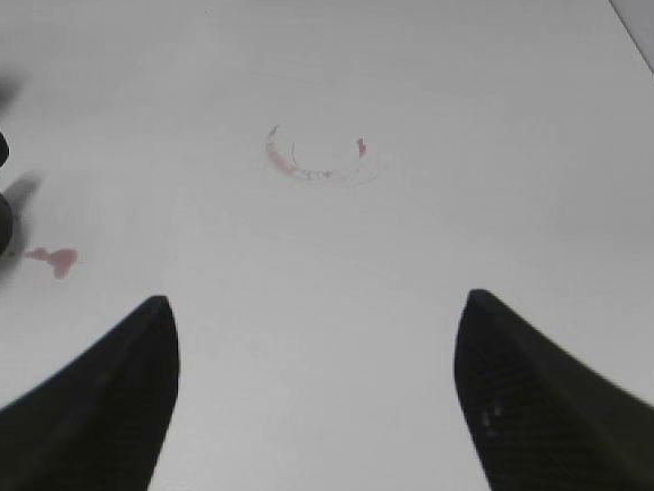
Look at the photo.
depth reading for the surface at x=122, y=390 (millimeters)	91
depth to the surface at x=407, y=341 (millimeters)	352
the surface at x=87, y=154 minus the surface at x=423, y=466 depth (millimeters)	142
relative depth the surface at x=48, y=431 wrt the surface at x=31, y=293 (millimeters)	-305
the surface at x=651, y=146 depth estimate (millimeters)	445
